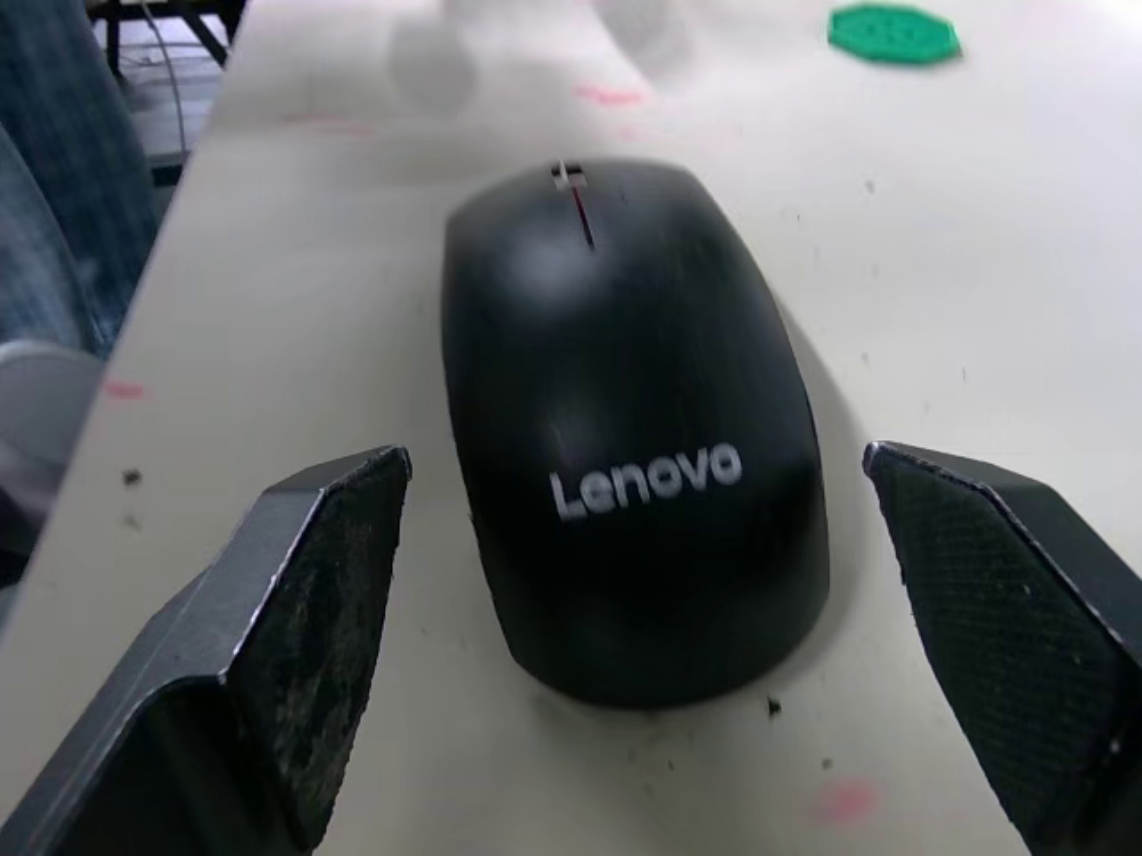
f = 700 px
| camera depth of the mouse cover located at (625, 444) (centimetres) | 10.3 |
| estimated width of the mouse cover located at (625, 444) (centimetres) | 6.1 |
